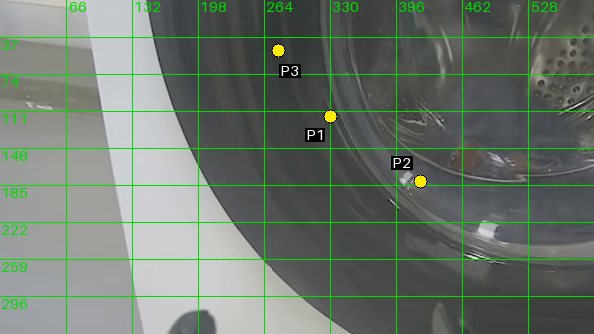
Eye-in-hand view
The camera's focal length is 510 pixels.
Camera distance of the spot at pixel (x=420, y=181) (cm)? 40 centimeters or so.
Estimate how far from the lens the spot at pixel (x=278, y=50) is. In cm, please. It's roughly 35 centimeters from the lens.
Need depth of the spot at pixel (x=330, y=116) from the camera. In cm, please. Somewhere near 37 centimeters.
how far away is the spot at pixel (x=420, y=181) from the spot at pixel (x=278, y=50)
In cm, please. It comes to 15 centimeters.
